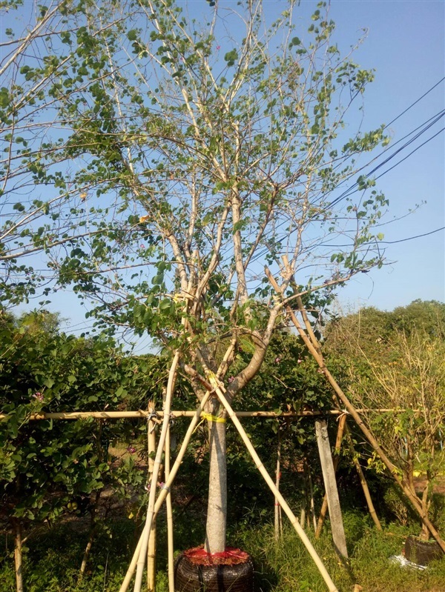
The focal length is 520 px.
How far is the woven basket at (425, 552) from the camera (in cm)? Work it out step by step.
Opposite edges: (403, 547), (442, 556)
Real span ≈ 38.5 cm
Span in pixels = √((442 - 403)² + (556 - 547)²) = 40 px
Depth = focal length × real span / span in pixels = 520 × 38.5 / 40 = 500.5 cm
